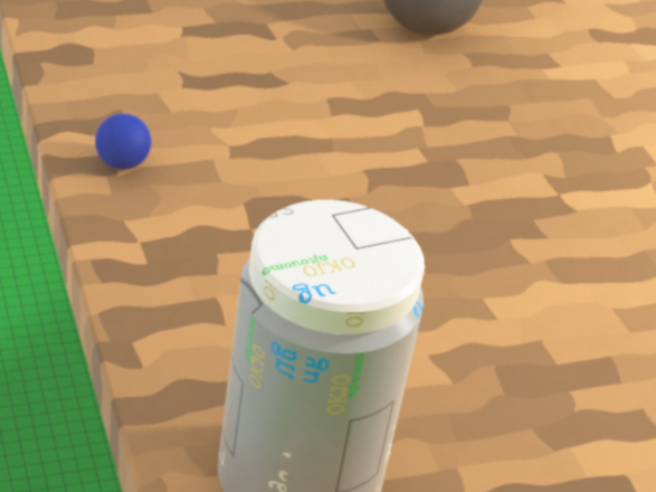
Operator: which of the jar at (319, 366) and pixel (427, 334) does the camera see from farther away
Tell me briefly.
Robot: Pixel (427, 334) is deeper.
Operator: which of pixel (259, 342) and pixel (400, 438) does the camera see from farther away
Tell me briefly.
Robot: Pixel (400, 438) is deeper.
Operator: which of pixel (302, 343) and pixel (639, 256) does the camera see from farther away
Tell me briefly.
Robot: Pixel (639, 256) is deeper.
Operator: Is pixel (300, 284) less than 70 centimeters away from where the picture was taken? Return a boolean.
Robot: True
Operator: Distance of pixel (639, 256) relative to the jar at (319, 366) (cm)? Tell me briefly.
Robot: roughly 30.7 centimeters
